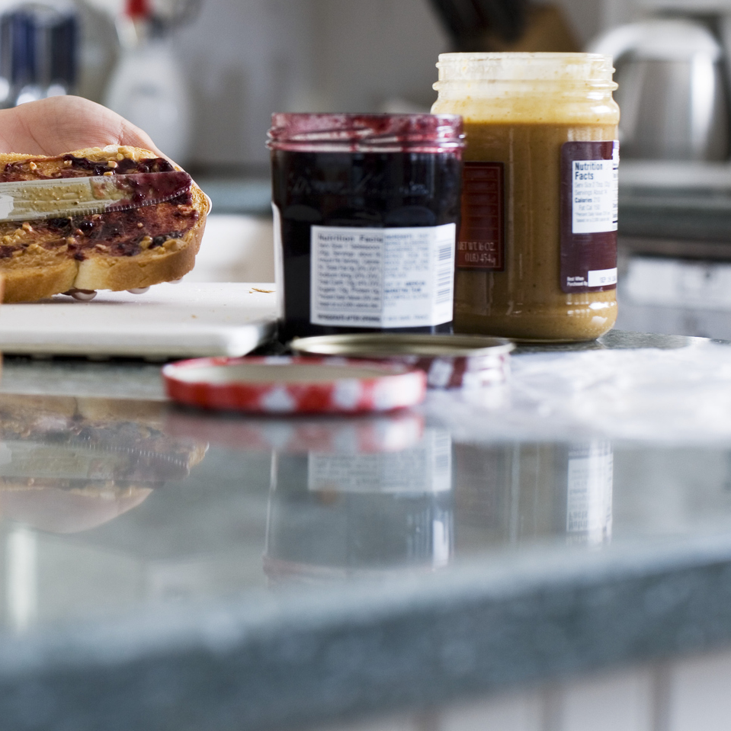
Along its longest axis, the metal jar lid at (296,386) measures 82 mm.
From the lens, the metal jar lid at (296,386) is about 761 mm away.
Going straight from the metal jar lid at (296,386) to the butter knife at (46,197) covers 271 mm.
